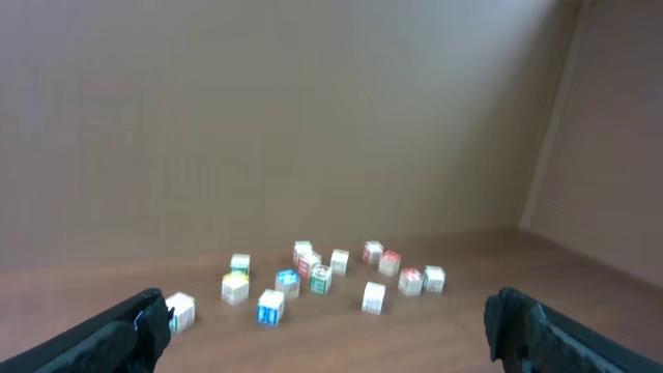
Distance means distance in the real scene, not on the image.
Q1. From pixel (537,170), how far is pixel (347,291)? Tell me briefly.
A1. Looks like 77 cm.

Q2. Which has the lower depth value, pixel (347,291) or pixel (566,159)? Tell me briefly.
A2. Looks like pixel (347,291).

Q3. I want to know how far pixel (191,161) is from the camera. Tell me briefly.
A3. 58 cm.

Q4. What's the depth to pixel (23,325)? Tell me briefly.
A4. 41 cm.

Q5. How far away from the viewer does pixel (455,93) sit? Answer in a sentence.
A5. It's about 79 cm away.

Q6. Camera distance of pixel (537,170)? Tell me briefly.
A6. Roughly 101 cm from the viewpoint.

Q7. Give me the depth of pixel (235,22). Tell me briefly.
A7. About 54 cm.

